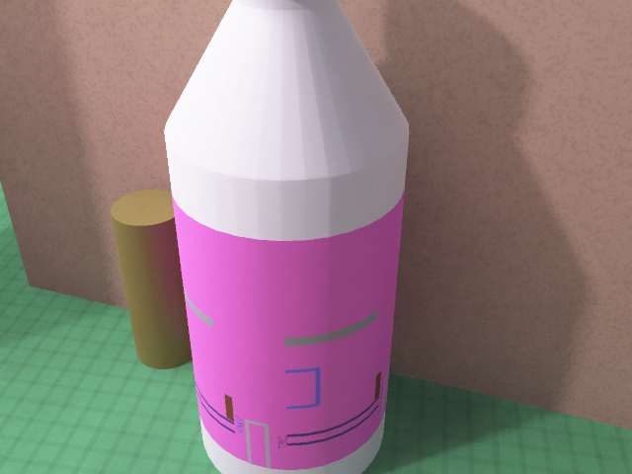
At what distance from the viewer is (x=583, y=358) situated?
24.8 cm

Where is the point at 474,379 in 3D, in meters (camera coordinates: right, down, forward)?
(0.063, 0.057, 0.270)

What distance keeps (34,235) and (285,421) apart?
0.167 metres

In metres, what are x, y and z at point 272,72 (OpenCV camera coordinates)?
(-0.011, -0.040, 0.165)

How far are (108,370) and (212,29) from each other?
0.479 feet

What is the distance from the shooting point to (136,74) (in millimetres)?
248

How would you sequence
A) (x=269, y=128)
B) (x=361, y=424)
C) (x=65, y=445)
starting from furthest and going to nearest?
(x=65, y=445), (x=361, y=424), (x=269, y=128)

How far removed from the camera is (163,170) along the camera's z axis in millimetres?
267

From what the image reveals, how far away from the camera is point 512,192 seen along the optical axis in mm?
224

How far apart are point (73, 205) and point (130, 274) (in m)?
0.055

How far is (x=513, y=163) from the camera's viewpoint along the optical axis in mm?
219

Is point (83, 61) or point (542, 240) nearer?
point (542, 240)

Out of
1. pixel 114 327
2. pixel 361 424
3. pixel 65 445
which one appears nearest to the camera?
pixel 361 424

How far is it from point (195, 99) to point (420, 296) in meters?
0.123

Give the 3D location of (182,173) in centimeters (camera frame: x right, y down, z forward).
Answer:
(-3.5, -1.7, 17.9)

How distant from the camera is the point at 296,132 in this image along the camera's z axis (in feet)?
0.542

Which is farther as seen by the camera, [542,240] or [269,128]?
[542,240]

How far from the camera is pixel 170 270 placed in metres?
0.259

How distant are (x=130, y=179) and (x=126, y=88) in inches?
1.54

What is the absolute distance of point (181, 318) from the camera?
0.898 feet

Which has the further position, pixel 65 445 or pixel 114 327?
pixel 114 327

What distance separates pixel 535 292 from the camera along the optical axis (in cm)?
24.1
